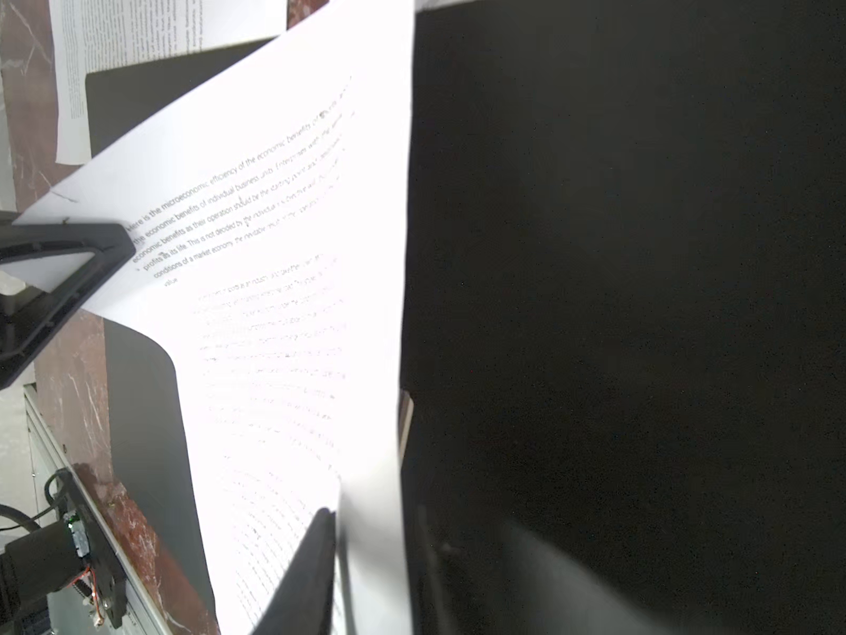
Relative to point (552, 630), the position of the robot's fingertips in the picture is higher.
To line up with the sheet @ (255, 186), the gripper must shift left.
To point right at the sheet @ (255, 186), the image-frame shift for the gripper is up.
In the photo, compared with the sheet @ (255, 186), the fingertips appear lower.
